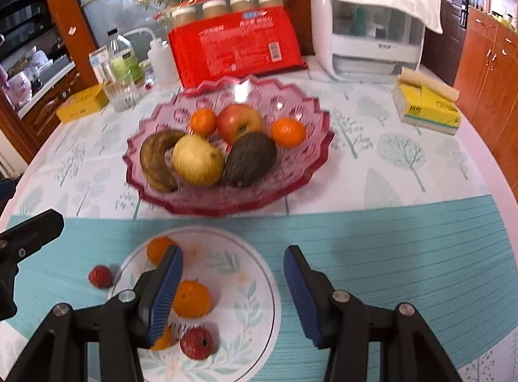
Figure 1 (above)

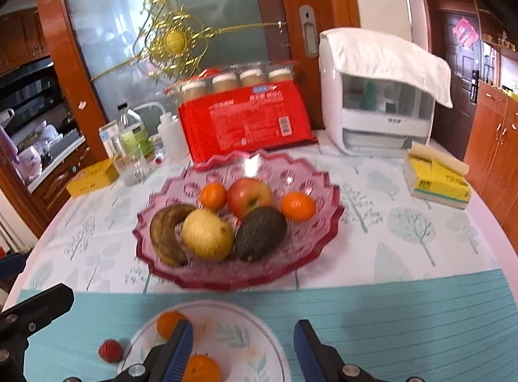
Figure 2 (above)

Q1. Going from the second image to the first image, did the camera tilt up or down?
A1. Down

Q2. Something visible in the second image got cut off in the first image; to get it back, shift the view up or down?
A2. Up

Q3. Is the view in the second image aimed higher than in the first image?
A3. Yes

